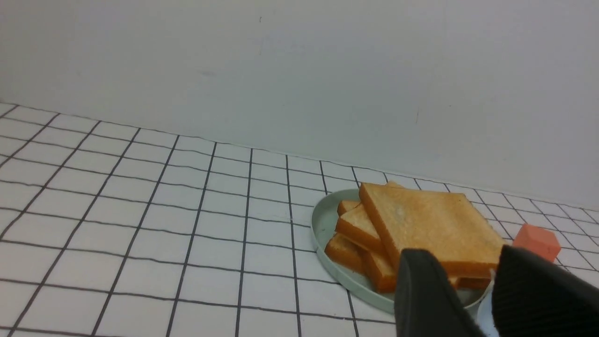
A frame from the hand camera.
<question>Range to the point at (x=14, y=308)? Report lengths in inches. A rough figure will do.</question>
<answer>11 in</answer>
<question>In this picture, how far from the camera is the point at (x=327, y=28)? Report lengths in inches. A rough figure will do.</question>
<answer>20 in</answer>
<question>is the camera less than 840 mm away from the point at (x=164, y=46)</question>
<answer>yes</answer>
